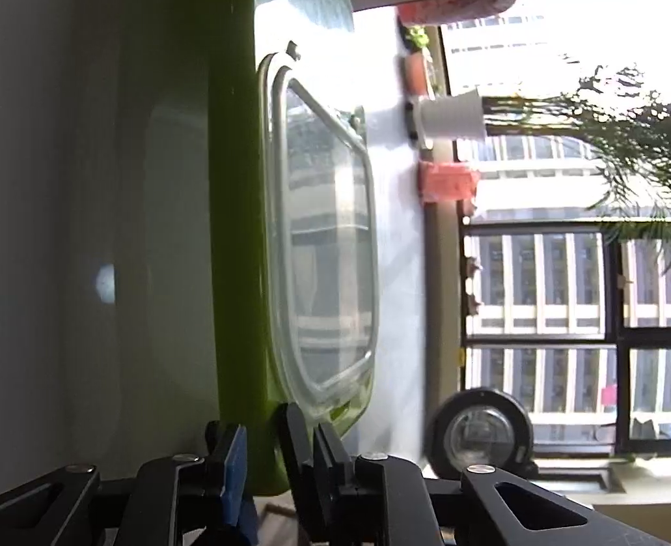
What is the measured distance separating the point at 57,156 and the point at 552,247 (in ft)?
9.432

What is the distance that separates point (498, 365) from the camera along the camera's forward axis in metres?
2.754

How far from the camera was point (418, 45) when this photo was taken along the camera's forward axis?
258.1cm

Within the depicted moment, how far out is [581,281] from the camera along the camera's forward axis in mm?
2589

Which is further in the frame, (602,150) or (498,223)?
(498,223)

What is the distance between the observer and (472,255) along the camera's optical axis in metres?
2.826

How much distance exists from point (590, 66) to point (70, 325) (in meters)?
2.586

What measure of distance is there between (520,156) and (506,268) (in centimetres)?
65.7

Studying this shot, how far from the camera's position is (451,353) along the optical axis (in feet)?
8.730

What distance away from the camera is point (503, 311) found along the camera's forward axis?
2.761 m

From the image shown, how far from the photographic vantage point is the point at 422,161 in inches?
109.06

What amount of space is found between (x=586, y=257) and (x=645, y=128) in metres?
0.872

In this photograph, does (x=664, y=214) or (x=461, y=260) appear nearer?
(x=664, y=214)

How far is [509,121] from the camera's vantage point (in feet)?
7.961

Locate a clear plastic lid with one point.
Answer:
(330,254)

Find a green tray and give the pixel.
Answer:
(239,215)

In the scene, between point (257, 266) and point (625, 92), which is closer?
point (257, 266)

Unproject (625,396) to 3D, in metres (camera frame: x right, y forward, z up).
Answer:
(1.698, 2.400, -0.659)

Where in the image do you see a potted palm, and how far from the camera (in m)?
(669, 150), 1.925 m

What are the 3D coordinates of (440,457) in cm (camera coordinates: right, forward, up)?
(47.9, 202.4, -80.2)
